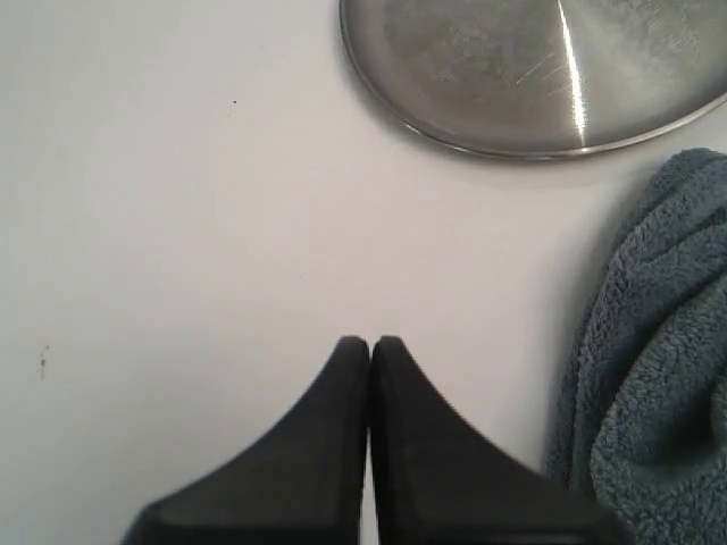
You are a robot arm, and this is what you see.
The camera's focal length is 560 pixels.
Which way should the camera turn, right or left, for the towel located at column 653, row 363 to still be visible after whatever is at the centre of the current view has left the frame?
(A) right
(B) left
A
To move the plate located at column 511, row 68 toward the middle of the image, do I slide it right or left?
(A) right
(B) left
B
